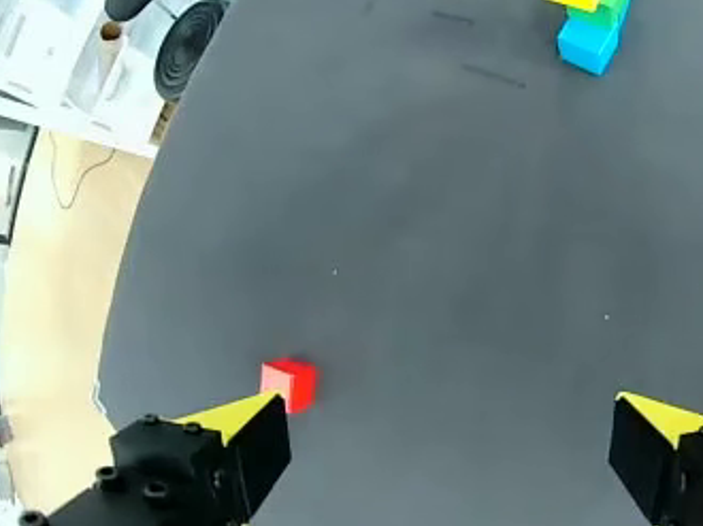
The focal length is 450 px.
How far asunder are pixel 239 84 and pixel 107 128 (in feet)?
4.170

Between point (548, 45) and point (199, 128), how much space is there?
0.325 meters

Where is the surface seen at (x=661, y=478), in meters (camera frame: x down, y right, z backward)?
(0.047, 0.060, -0.068)

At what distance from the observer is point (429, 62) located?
29.9cm

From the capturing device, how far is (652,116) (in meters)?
0.221

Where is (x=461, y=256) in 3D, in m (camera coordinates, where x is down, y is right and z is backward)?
(-0.004, 0.070, -0.281)

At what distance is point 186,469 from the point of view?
0.232ft

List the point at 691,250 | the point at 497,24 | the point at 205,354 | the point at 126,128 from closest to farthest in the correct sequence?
the point at 691,250 < the point at 497,24 < the point at 205,354 < the point at 126,128

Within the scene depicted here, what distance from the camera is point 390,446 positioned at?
0.985ft

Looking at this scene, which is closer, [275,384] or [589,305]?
[589,305]

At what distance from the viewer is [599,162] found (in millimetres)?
239

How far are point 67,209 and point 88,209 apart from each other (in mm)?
288

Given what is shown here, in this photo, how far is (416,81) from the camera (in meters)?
0.303

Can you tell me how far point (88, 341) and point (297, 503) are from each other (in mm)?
1994

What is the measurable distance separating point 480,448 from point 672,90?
0.267 m

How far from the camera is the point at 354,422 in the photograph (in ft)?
1.034

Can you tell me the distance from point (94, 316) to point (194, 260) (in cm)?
182.7

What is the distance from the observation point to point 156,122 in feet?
4.929

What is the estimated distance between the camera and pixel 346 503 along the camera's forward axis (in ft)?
1.042

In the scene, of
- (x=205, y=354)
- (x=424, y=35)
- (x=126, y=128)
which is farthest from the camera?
(x=126, y=128)

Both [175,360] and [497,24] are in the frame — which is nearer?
[497,24]

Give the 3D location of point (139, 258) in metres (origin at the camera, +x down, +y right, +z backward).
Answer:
(-0.001, -0.232, -0.449)
